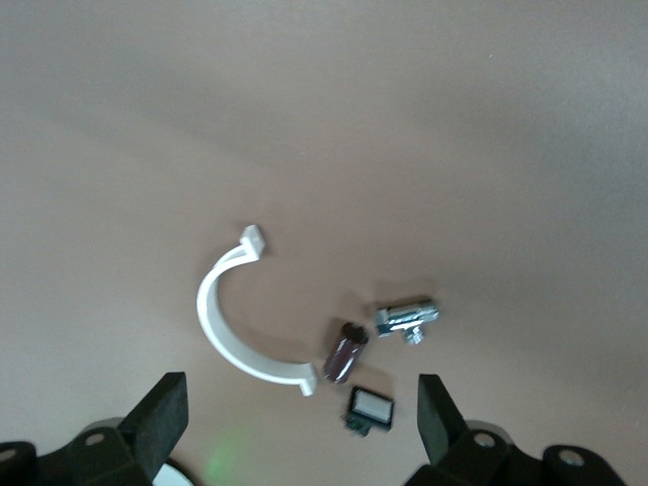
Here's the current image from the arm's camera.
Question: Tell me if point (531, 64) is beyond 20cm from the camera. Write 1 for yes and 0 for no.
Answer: 1

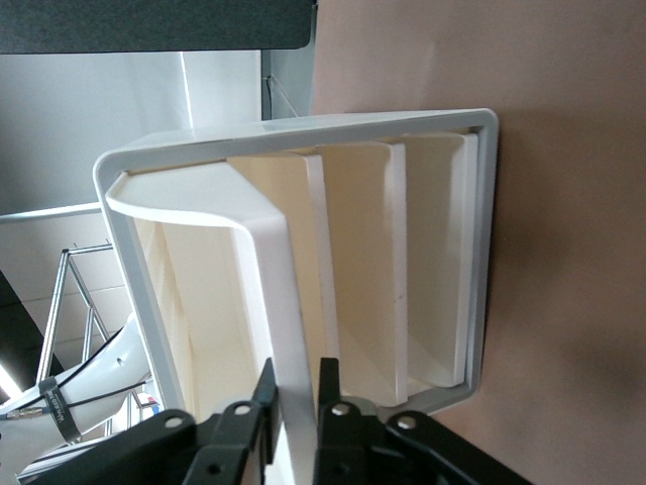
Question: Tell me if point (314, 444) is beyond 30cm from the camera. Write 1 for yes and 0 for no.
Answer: 0

